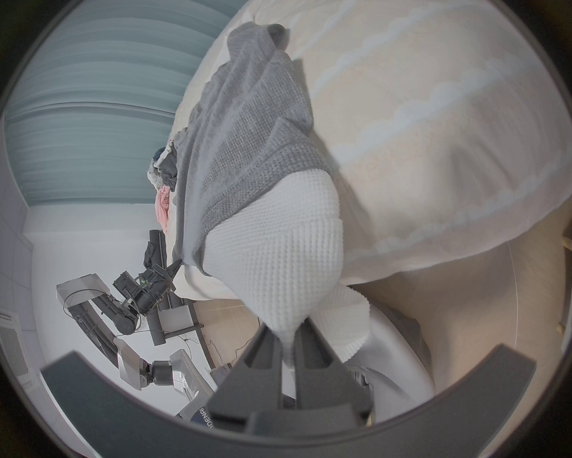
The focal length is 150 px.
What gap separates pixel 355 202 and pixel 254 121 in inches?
4.64

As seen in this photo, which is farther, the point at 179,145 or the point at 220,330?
the point at 220,330

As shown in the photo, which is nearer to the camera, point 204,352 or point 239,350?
point 239,350

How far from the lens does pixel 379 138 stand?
0.081 meters

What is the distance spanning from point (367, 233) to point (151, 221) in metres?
2.837

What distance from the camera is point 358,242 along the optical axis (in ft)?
0.353

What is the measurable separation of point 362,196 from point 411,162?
38 millimetres

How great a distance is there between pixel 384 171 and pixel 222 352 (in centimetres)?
227.1

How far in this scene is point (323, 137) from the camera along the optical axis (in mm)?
107

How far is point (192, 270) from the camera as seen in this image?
39.3 centimetres

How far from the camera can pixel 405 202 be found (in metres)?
0.080

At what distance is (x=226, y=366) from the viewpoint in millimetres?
1354

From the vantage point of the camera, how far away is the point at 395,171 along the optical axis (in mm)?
79

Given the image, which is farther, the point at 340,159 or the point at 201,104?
the point at 201,104

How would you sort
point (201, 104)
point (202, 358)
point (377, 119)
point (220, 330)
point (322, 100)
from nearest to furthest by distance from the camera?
point (377, 119)
point (322, 100)
point (201, 104)
point (220, 330)
point (202, 358)

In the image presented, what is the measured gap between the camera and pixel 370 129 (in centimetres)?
8.3

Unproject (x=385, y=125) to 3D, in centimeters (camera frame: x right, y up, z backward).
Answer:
(6.4, 6.6, -7.6)

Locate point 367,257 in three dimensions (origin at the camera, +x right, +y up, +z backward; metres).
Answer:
(0.064, -0.023, -0.111)

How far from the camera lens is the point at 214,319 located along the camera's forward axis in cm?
151.5

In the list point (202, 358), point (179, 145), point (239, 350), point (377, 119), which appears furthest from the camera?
point (202, 358)

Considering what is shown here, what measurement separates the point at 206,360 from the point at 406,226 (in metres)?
3.009

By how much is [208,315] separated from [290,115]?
2.175 metres

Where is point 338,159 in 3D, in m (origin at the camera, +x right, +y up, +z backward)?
(0.038, 0.049, -0.101)
